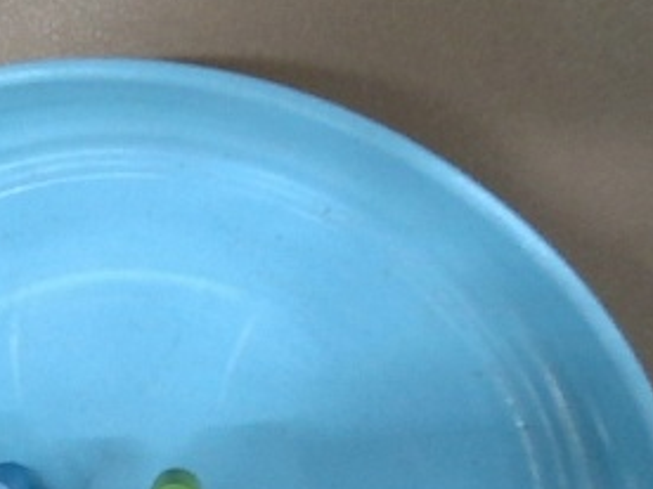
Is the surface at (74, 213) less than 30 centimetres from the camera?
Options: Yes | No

Yes

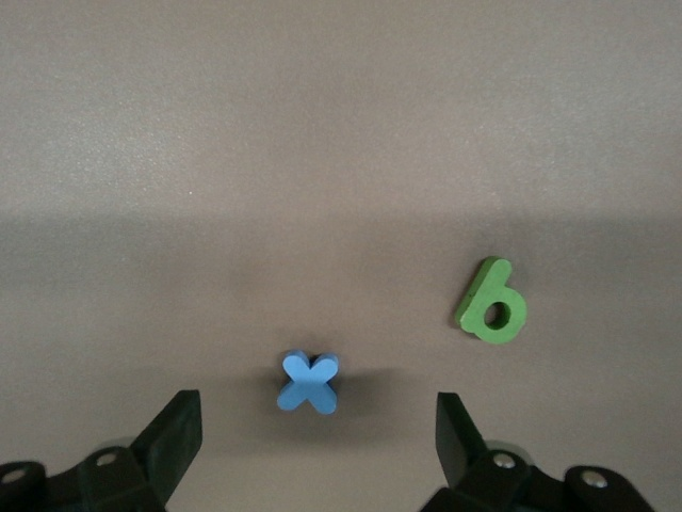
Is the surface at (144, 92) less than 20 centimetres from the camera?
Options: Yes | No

Yes

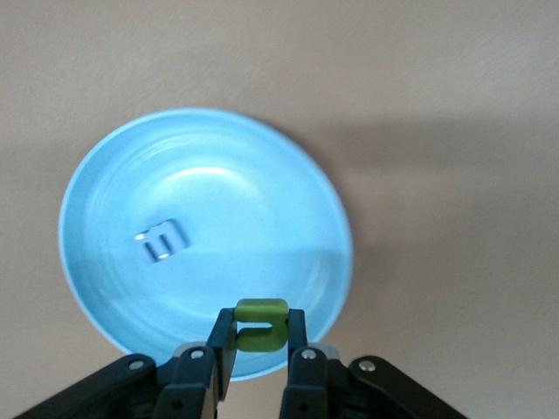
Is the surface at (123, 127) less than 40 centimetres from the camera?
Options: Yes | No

Yes

